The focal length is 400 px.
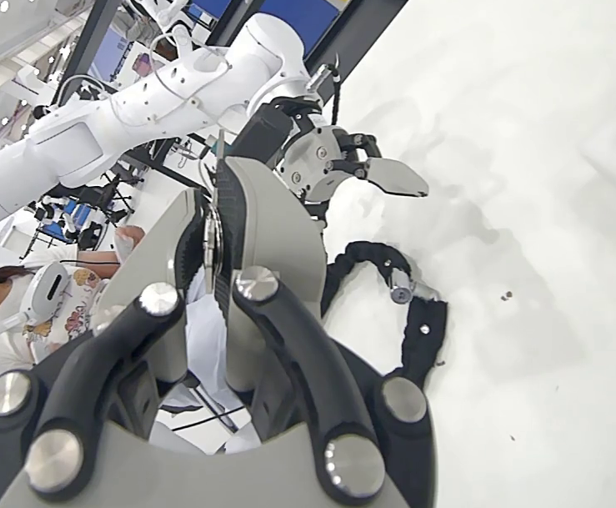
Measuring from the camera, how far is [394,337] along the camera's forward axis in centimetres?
44.1

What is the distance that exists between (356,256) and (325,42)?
112.8 centimetres

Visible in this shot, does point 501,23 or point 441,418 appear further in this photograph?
point 501,23

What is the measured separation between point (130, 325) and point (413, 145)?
0.486 m

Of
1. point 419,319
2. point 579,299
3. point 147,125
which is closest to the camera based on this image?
point 579,299

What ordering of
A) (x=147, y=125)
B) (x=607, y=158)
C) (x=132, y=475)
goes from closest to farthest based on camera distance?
1. (x=132, y=475)
2. (x=607, y=158)
3. (x=147, y=125)

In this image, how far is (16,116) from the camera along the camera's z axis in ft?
14.842

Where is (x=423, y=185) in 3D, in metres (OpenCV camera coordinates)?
(0.102, -0.062, 0.379)

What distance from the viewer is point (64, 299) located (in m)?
0.837

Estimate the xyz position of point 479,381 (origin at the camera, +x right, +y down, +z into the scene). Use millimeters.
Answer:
(134, 101, 365)

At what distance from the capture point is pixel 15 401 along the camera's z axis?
65 mm

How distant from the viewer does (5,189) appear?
1.437 feet

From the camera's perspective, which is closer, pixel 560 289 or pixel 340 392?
pixel 340 392

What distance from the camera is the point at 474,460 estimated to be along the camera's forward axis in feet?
1.137

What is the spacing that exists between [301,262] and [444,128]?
1.436ft

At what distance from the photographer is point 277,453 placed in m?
0.067

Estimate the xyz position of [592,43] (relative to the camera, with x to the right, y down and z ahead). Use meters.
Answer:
(0.263, -0.191, 0.380)

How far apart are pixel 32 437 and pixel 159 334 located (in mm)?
28

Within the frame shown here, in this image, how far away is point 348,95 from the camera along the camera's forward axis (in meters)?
0.661

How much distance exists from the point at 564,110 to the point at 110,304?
429 mm

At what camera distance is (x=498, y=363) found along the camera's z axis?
1.177 ft

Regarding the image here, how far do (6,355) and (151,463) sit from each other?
0.926 meters

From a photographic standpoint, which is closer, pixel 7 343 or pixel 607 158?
pixel 607 158
